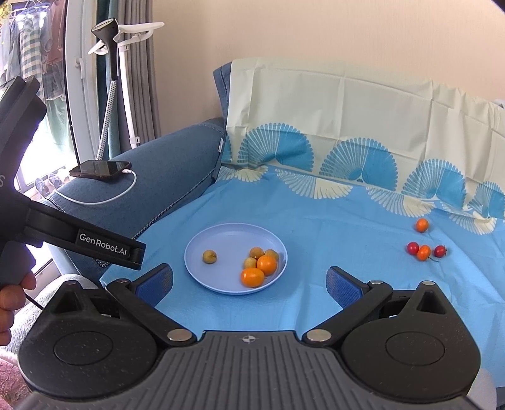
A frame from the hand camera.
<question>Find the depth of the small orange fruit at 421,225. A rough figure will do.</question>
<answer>It's roughly 51 cm from the lens.</answer>
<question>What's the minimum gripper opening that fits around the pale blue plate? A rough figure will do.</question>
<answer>Just about 20 cm.</answer>
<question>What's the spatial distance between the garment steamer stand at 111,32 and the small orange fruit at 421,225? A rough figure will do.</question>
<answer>I'd say 117 cm.</answer>
